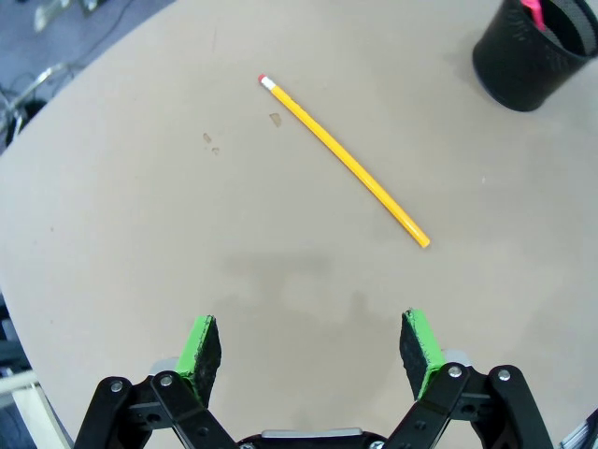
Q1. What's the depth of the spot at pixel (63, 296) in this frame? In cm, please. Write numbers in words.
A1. Twenty-seven centimetres

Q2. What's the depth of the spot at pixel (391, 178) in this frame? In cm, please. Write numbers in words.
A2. Twenty-four centimetres

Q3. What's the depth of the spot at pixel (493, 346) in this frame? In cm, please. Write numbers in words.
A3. Twenty-two centimetres

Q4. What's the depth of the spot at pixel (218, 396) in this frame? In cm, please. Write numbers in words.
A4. Twenty-four centimetres

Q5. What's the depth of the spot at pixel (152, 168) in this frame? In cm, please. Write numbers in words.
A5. Twenty-six centimetres

